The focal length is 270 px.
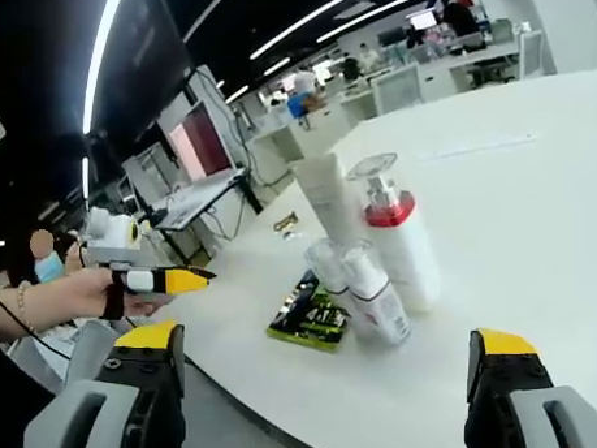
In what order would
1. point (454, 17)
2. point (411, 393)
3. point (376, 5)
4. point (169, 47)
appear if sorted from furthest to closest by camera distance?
1. point (376, 5)
2. point (454, 17)
3. point (169, 47)
4. point (411, 393)

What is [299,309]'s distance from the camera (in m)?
0.365

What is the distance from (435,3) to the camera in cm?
371.0

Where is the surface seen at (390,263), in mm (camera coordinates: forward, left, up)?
(231, -81, -36)

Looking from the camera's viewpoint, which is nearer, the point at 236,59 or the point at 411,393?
the point at 411,393

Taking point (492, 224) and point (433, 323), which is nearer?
point (433, 323)

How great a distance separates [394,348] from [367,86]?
110.06 inches

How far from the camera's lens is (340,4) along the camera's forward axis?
13.066 feet

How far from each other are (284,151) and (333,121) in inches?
51.62

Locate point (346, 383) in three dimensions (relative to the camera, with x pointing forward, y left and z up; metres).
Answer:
(0.237, -0.045, -0.159)

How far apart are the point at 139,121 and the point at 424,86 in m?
1.891

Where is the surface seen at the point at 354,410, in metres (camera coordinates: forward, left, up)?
(0.206, -0.048, -0.172)

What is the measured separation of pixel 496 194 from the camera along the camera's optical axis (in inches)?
13.31

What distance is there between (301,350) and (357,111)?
2.641m

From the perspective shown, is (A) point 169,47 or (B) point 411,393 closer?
(B) point 411,393

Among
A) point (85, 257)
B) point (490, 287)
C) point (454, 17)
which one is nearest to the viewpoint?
point (490, 287)

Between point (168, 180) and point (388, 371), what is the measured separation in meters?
5.514

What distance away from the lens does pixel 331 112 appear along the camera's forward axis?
8.627 feet

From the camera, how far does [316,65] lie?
4.867 meters

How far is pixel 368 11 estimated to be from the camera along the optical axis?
13.822ft

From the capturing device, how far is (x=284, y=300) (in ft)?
1.336

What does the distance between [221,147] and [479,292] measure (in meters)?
0.728

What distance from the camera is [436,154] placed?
0.550 m
